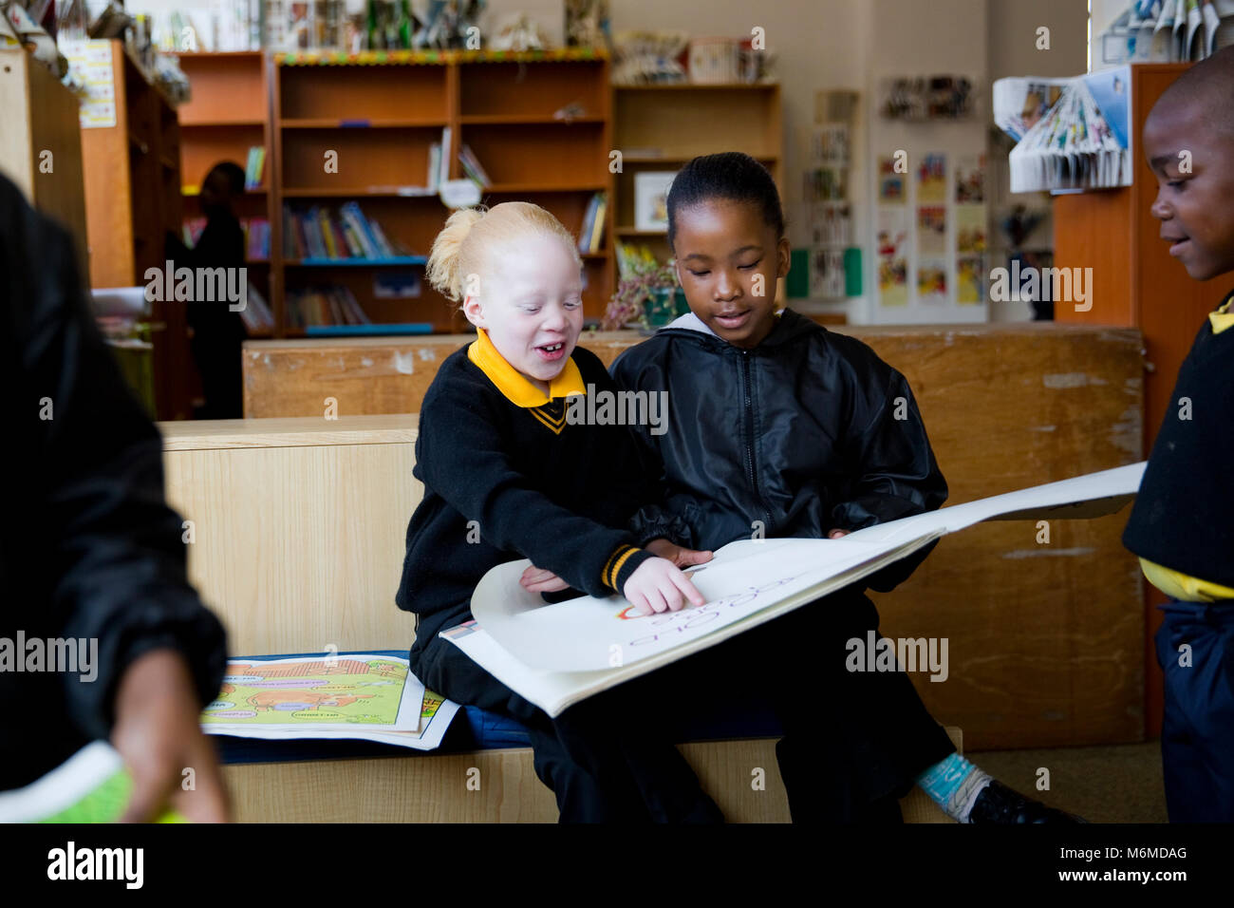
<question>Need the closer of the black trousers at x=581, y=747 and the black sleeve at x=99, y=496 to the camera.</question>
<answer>black sleeve</answer>
